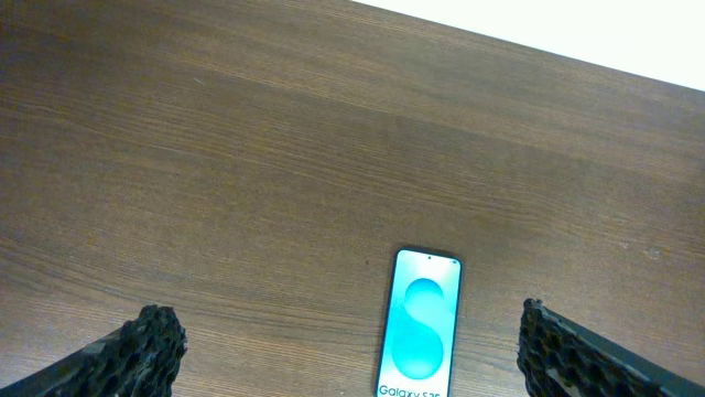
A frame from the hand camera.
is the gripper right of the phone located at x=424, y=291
nope
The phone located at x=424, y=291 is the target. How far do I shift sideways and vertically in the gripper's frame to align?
Right by 0.077m / down by 0.187m.
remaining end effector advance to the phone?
Approx. 0.232m.
